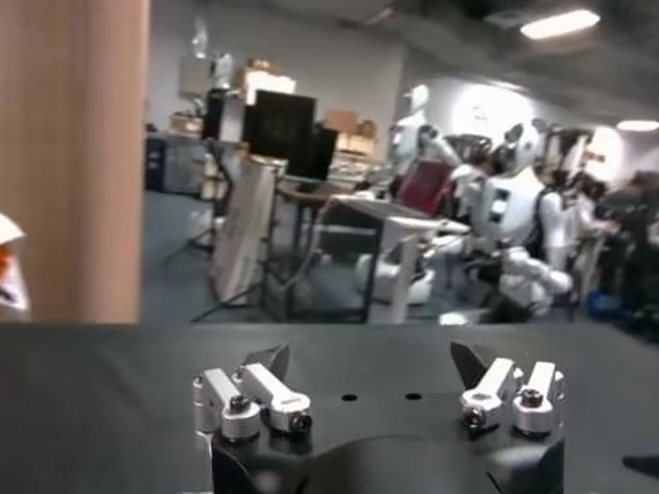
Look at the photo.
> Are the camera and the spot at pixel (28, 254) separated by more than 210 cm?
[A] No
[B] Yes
[A]
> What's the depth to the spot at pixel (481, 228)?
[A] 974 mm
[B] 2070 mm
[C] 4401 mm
[B]
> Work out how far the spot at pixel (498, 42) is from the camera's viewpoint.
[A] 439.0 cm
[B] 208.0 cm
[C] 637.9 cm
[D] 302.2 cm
[C]
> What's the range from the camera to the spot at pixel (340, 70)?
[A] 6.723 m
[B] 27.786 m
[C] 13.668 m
[A]
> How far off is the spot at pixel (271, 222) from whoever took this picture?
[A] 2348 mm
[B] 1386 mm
[A]
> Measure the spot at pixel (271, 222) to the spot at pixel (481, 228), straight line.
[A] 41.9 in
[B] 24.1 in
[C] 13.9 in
[A]
